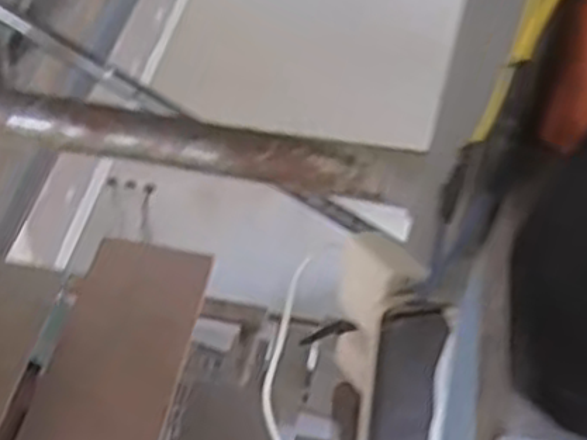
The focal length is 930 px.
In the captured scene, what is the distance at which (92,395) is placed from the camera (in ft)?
6.928

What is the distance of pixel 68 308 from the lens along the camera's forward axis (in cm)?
212.8

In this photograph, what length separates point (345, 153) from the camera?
81.2 centimetres

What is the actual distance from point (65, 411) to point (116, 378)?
5.37 inches

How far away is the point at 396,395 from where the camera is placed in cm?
49.0

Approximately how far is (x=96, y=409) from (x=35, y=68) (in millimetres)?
1066

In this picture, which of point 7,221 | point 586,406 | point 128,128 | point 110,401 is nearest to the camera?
point 586,406

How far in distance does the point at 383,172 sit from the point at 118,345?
1464 mm

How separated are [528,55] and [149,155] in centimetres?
48.3

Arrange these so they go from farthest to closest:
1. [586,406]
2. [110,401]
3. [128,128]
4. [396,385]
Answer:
[110,401] → [128,128] → [396,385] → [586,406]

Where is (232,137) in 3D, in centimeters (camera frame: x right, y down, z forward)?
(-5.3, -7.2, 81.3)

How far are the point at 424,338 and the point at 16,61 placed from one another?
2368mm

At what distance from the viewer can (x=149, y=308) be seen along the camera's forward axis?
7.237 ft

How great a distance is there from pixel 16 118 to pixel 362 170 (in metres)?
0.309

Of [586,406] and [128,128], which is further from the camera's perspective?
[128,128]

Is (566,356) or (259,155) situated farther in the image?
(259,155)

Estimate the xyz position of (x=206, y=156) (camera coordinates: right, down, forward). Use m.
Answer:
(-0.077, -0.055, 0.812)

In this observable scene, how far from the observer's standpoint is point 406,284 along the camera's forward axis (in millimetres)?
487

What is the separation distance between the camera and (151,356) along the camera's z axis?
2.177 m

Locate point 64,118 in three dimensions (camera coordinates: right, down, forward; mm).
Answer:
(-204, -90, 820)

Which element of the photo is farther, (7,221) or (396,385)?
(7,221)

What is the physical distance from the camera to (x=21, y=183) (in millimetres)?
2806

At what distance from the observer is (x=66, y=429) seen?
2.073m
